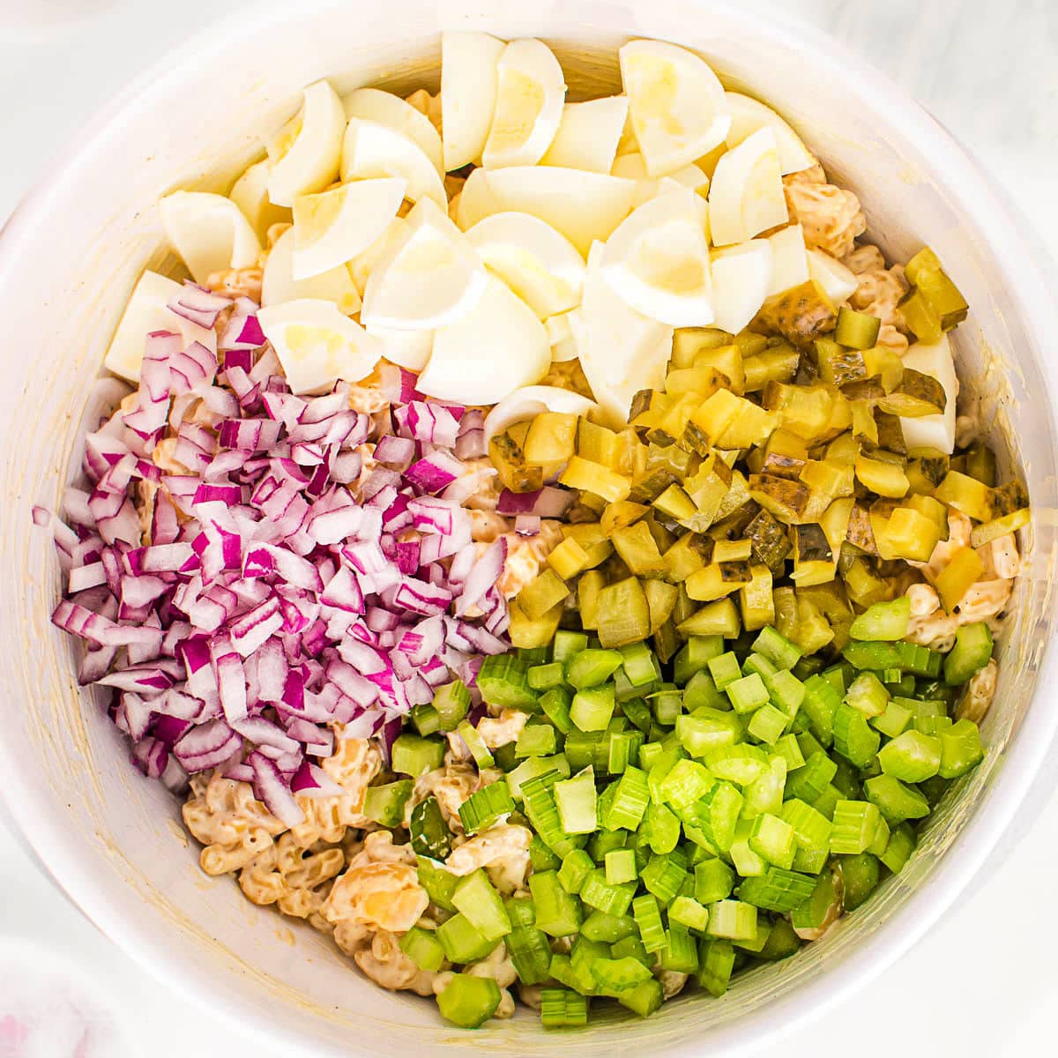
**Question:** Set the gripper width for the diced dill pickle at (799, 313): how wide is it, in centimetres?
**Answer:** 1.4 cm

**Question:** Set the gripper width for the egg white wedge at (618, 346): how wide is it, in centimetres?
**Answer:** 2.3 cm

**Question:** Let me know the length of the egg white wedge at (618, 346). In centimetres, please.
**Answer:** 4.4 cm

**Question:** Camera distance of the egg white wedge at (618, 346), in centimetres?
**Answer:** 36.7 cm

